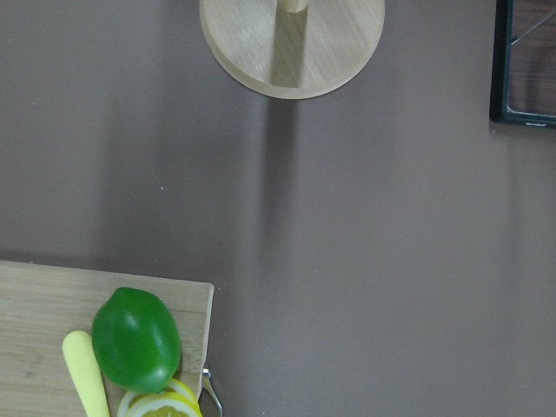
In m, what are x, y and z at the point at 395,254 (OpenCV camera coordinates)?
(0.094, 0.039, 0.324)

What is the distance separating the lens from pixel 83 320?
29.7cm

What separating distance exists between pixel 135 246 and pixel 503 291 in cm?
29.8

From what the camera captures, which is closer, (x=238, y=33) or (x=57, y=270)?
(x=57, y=270)

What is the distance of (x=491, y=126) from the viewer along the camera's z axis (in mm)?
333

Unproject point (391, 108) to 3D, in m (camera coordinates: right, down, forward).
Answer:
(0.093, -0.082, 0.332)

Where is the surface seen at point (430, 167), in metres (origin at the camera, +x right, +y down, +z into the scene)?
(0.124, -0.033, 0.329)

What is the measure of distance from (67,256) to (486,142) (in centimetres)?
35.1

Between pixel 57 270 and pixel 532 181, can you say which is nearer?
pixel 57 270

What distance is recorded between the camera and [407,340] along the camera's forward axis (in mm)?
320

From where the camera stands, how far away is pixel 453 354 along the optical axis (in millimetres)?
320

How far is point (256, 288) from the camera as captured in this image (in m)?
0.319

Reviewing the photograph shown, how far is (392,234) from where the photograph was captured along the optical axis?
1.066ft

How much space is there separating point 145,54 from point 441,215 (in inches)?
10.83

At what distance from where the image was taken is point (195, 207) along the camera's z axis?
0.322 meters

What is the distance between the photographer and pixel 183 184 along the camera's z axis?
323mm

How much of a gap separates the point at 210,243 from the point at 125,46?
176 millimetres

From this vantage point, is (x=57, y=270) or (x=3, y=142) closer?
(x=57, y=270)

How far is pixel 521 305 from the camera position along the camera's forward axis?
32.4 centimetres

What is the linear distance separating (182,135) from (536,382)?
1.139 feet

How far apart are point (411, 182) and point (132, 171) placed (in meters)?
0.226
